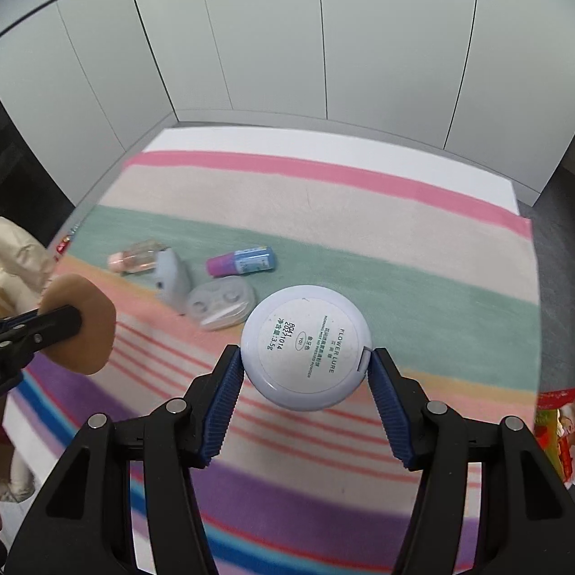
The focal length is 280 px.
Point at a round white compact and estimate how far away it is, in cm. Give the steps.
Pixel: (305, 339)
Endpoints: (243, 329), (367, 366)
Size in pixels = √((367 - 243)² + (366 - 329)²) = 129 px
True size ≈ 5.4 cm
Distance = focal length × true size / size in pixels = 280 × 5.4 / 129 = 11.7 cm
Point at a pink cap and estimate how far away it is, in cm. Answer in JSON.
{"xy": [220, 266], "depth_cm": 22.5}
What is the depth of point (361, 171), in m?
0.284
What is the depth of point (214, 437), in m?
0.073
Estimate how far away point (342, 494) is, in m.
0.148
